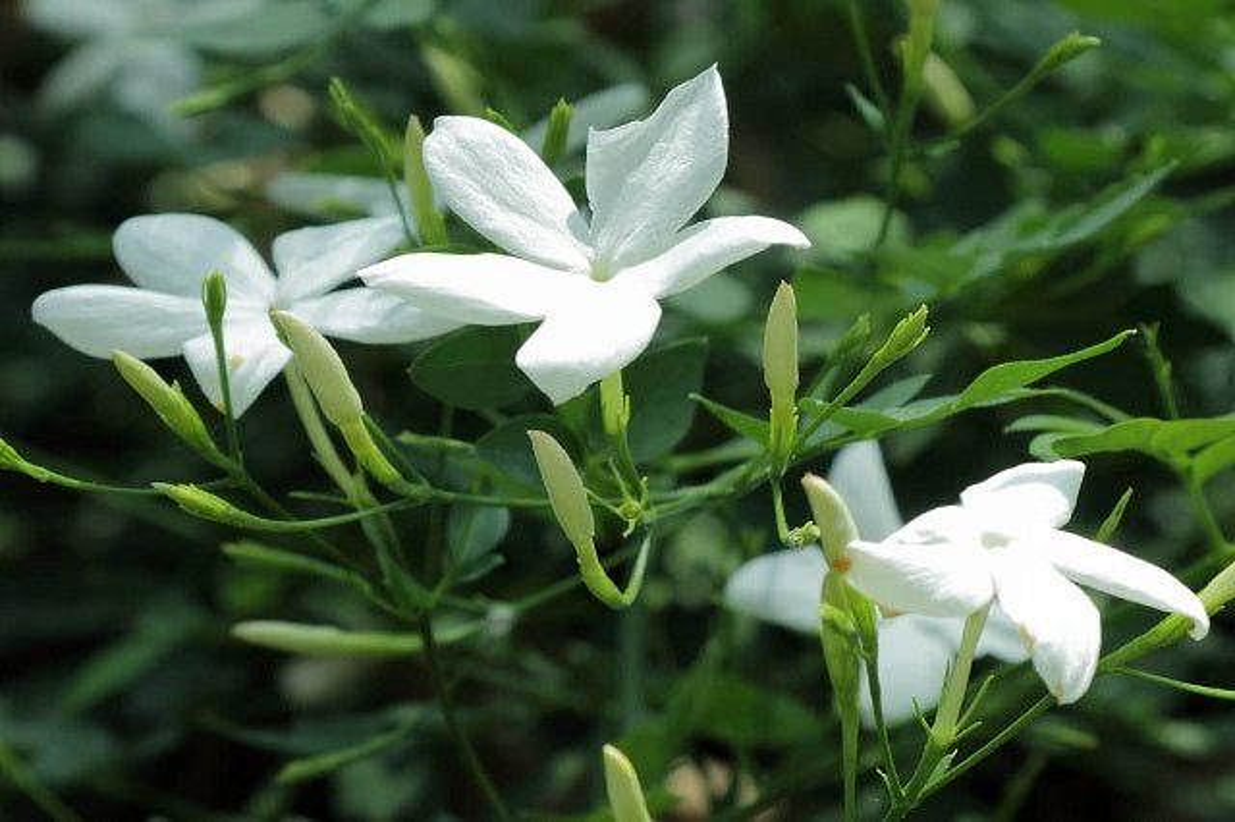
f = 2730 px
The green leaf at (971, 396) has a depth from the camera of 25.0 cm.
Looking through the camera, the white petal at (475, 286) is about 23.8 cm away.
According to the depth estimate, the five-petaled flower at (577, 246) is 25.3 cm from the camera.
